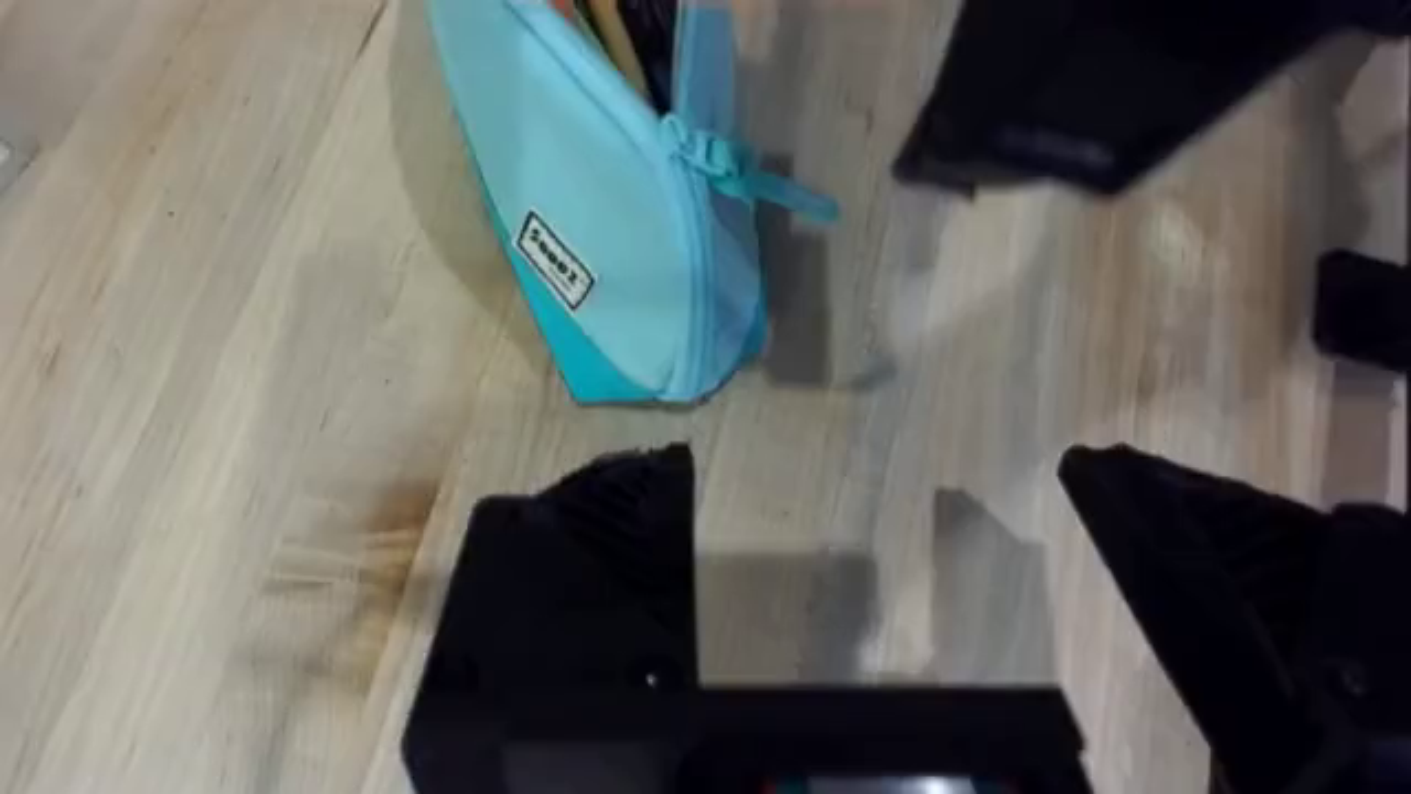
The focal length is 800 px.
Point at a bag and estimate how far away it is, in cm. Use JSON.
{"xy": [625, 186], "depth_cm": 23.5}
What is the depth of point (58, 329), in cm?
29.1
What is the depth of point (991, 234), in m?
0.331
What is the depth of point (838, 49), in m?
0.349
